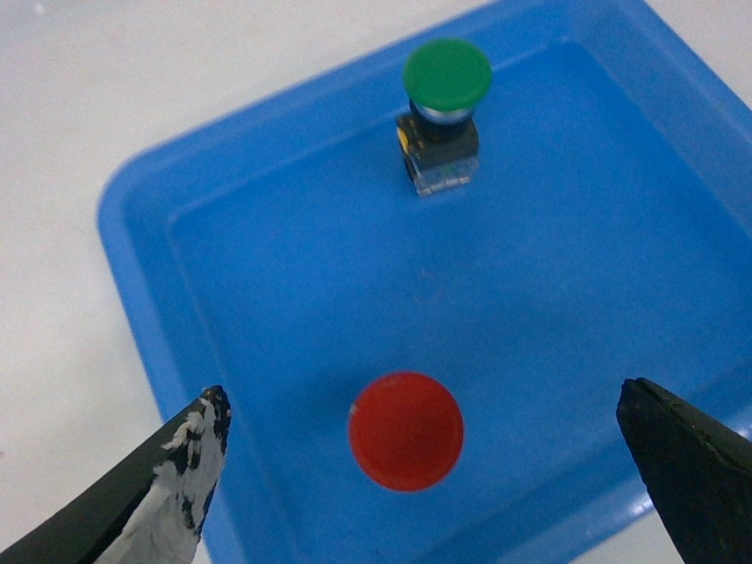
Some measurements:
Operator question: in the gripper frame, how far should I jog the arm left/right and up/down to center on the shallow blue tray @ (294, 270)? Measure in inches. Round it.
2 in to the left / 2 in down

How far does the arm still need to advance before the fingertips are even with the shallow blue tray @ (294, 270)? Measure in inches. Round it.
6 in

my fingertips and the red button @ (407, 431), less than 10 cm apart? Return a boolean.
True

